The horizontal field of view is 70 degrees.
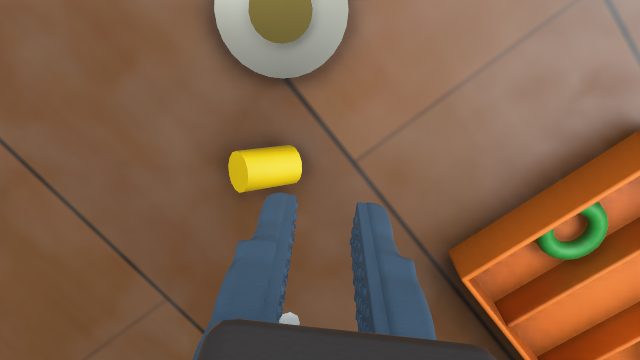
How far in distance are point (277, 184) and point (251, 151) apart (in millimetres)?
21

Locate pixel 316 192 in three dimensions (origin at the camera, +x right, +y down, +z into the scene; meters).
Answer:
(-0.002, 0.007, 0.249)

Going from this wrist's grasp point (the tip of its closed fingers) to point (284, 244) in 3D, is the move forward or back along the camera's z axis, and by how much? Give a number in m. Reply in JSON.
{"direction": "back", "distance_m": 0.038}

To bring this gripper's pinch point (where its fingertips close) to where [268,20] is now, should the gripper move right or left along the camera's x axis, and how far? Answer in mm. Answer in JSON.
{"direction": "left", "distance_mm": 24}

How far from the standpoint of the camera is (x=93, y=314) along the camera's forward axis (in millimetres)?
282

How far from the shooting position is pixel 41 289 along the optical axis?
0.905 feet

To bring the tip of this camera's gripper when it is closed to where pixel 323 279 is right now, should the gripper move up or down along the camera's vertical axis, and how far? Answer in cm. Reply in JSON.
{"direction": "down", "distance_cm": 4.4}

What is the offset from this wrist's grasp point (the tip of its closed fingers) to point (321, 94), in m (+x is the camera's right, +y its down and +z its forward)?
(-0.001, -0.057, 0.062)

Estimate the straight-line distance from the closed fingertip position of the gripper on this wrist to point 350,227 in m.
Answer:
0.09

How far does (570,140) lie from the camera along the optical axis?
0.773ft

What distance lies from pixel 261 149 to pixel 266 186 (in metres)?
0.02

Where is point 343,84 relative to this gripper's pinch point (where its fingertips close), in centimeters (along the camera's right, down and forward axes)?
(1.0, -6.2, 6.0)

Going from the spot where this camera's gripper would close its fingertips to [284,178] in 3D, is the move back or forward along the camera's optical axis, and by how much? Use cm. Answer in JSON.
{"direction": "forward", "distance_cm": 5.6}

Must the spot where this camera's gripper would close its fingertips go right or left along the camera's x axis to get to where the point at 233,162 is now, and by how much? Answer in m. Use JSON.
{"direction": "left", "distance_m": 0.043}

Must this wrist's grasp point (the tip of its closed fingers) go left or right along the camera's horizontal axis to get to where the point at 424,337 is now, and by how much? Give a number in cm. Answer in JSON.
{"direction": "right", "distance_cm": 2.1}

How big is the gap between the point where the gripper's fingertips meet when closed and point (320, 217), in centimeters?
8.7

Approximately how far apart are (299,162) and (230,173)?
0.03 meters

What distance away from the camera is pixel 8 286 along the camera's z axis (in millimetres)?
276

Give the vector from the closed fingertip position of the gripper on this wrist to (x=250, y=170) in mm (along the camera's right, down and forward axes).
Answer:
(-33, -19, 43)

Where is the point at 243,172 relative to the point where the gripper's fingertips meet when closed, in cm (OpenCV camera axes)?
(-3.7, -1.8, 4.5)
